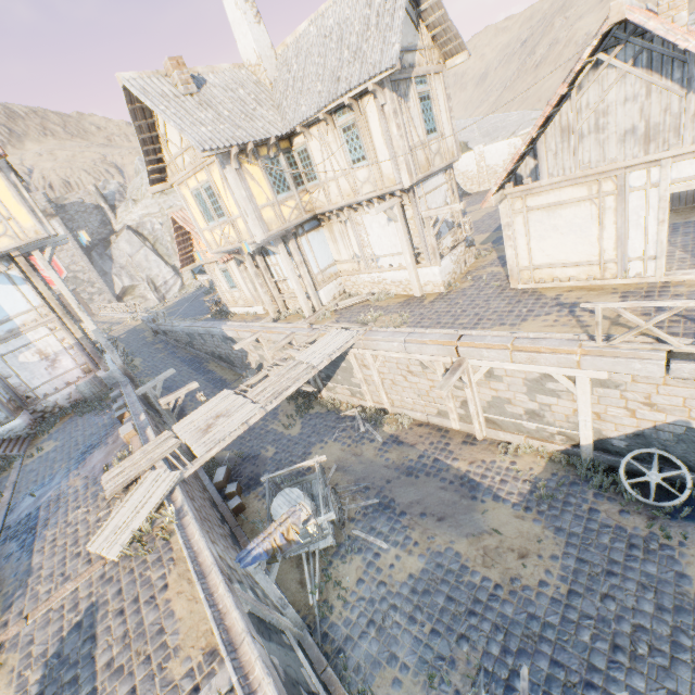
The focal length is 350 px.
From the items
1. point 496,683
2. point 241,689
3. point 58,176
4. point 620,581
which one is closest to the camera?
point 241,689

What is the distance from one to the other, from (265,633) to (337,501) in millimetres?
4606

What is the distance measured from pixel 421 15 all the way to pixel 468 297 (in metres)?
9.21

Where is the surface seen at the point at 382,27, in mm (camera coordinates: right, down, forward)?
(997, -9031, 9812)

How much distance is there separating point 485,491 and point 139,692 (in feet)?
26.2

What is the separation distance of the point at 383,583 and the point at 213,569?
4.15 m

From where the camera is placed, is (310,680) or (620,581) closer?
(310,680)

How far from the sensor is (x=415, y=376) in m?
11.5

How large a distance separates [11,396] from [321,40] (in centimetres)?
1887

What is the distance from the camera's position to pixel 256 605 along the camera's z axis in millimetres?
6594

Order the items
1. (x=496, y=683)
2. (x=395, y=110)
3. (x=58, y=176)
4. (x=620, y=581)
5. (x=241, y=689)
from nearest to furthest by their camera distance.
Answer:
(x=241, y=689), (x=496, y=683), (x=620, y=581), (x=395, y=110), (x=58, y=176)

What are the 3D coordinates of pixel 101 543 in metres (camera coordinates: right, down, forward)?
(-5.37, 4.28, 7.59)

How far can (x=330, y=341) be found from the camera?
482 inches

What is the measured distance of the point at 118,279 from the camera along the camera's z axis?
4650 cm

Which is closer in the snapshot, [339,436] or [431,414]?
[431,414]

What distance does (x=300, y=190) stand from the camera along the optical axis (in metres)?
13.8

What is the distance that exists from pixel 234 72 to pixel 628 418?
1716cm

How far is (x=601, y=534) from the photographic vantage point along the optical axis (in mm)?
7484

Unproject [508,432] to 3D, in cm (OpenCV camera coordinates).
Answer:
(474, 250, 1021)

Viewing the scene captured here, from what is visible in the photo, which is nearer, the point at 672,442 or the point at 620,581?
the point at 620,581

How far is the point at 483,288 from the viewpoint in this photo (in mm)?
12266

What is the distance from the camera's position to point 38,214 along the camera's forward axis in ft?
47.0

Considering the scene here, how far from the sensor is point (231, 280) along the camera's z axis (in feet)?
64.2
